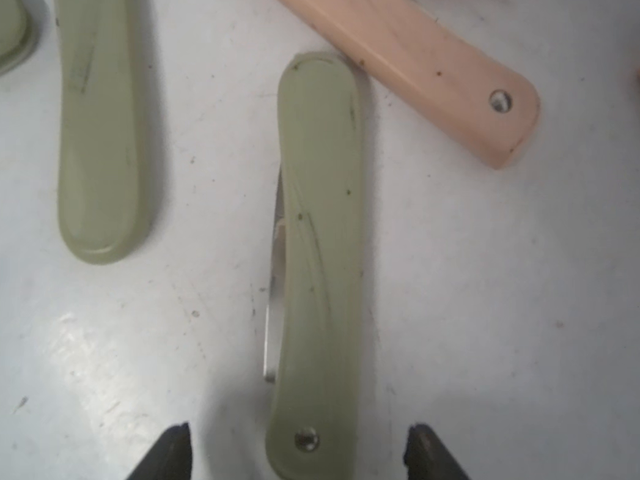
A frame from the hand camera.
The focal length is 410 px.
### With a tolerance of 5 cm, is the gripper pointed at the olive knife at column 318, row 266? Answer in JSON.
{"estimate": true}

### In the wrist camera image, what side-to-side and up-down translation aligns the tool tip with the peach knife at column 381, row 24 in cm? Answer in JSON. Count left and down as positive.
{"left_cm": -2.0, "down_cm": -8.1}

### How far in the gripper's pointing direction does the olive knife at column 318, row 266 lie beyond the fingertips in cm? Answer in JSON.
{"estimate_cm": 2.1}

### By how much should the gripper move forward to bring its tips level with the peach knife at column 381, row 24 in cm? Answer in JSON.
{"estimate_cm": 5.2}

